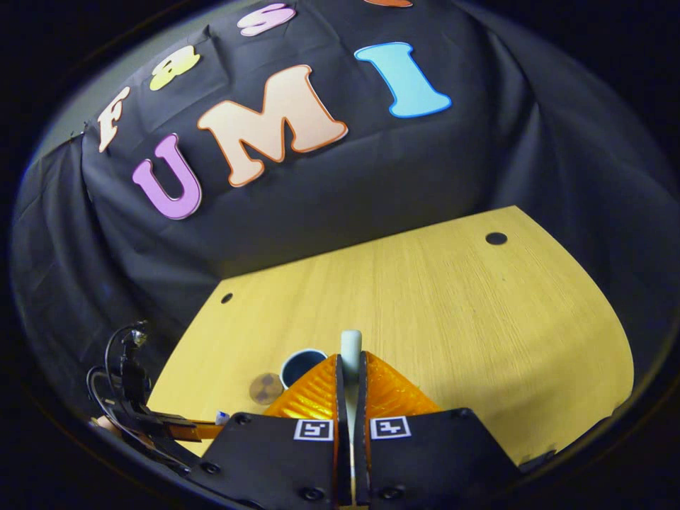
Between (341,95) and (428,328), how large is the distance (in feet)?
2.13

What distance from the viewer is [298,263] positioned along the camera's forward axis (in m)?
0.75

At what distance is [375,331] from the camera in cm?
38.4

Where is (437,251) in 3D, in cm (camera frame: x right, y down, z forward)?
(23.1, -1.0, 50.6)

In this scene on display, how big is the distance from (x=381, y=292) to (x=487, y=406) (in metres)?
0.33

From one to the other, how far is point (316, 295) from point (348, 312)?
12.5cm

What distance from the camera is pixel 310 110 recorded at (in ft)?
1.61

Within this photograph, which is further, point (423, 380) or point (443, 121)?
point (443, 121)

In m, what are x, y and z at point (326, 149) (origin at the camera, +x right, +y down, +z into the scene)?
(-0.039, -0.324, 0.552)

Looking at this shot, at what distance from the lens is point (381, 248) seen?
624mm

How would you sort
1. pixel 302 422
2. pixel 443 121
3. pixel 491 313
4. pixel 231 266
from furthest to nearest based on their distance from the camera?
pixel 231 266 > pixel 443 121 > pixel 491 313 > pixel 302 422

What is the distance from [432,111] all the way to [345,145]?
262 millimetres

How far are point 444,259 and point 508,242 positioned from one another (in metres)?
0.17

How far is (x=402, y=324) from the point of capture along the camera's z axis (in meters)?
0.37

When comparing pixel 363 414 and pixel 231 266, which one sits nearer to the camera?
pixel 363 414

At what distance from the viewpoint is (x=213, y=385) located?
1.263 ft

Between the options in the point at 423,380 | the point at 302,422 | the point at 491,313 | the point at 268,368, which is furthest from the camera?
the point at 268,368

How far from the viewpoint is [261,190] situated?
2.072 feet

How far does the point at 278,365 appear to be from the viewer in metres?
0.40

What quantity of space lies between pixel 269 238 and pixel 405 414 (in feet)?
2.36

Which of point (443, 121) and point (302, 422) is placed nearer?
point (302, 422)

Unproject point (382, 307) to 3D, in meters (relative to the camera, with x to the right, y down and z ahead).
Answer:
(0.084, 0.116, 0.431)

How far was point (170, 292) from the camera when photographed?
0.84 meters
